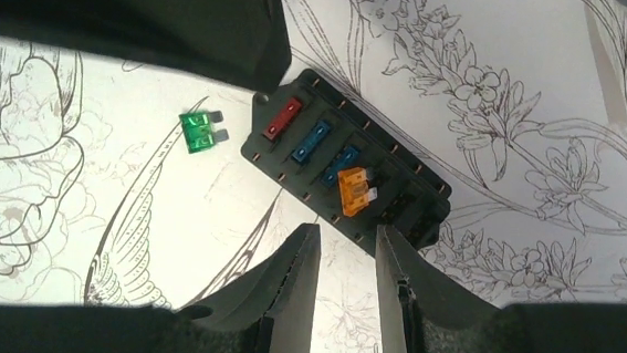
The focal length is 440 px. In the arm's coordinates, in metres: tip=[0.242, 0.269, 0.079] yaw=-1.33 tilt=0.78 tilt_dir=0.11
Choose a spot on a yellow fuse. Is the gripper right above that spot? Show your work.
Yellow fuse: pixel (356, 195)
Going straight down, the gripper lands at: (329, 210)
Offset right in the picture ≈ 0.011 m
Offset up in the picture ≈ 0.009 m
Picture right, in the arm's axes = (cos(yaw), sin(yaw)) = (cos(-1.33), sin(-1.33)) = (0.238, -0.971)
Picture up, in the arm's axes = (-sin(yaw), cos(yaw)) = (0.971, 0.238)
Move = offset right × picture right + offset up × picture up = 0.011 × (0.238, -0.971) + 0.009 × (0.971, 0.238) = (0.011, -0.009) m
Target = tip + move = (0.242, 0.269) + (0.011, -0.009) = (0.253, 0.260) m
Distance to move = √(0.011² + (-0.009)²) = 0.014 m
Lined up (within 0.02 m)? 0.014 < 0.02, so yes
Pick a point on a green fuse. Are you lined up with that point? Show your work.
Green fuse: pixel (197, 124)
Going straight down, the gripper lands at: (329, 210)
Offset right in the picture ≈ -0.061 m
Offset up in the picture ≈ 0.039 m
Picture right, in the arm's axes = (cos(yaw), sin(yaw)) = (cos(-1.33), sin(-1.33)) = (0.238, -0.971)
Picture up, in the arm's axes = (-sin(yaw), cos(yaw)) = (0.971, 0.238)
Move = offset right × picture right + offset up × picture up = -0.061 × (0.238, -0.971) + 0.039 × (0.971, 0.238) = (0.023, 0.069) m
Target = tip + move = (0.242, 0.269) + (0.023, 0.069) = (0.265, 0.338) m
Distance to move = √(0.023² + 0.069²) = 0.073 m
Lined up (within 0.02 m)? 0.073 ≥ 0.02, so no
